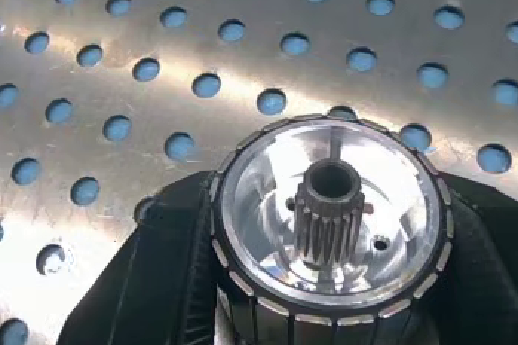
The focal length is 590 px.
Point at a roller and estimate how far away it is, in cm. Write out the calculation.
Pixel: (328, 240)
Edges: (214, 249), (447, 249)
Size in pixels = 447 - 214 = 233 px
Real size ≈ 3.3 cm
Depth = focal length × real size / size in pixels = 590 × 3.3 / 233 = 8.4 cm
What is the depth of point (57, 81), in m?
0.14
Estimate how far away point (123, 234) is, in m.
0.12
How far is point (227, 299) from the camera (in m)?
0.09
